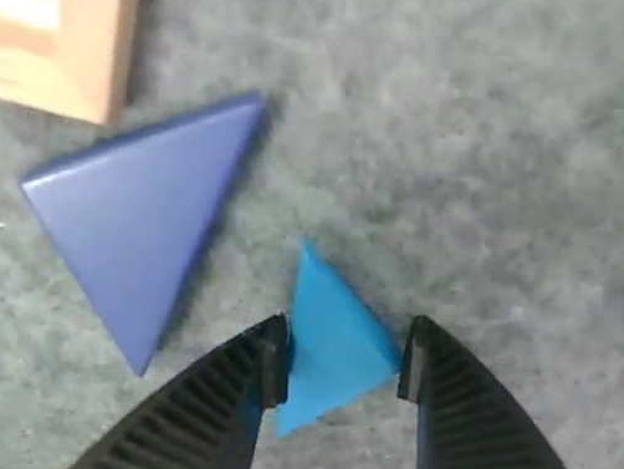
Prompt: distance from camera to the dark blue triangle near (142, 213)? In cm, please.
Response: 10.9

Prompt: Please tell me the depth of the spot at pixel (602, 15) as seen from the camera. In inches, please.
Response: 3.7

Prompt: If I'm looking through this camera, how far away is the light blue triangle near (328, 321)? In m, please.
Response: 0.118

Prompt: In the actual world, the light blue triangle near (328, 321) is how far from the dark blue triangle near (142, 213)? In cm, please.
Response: 4.4

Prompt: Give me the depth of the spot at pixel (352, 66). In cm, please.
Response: 10.0

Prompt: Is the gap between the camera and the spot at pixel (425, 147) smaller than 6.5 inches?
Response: Yes.

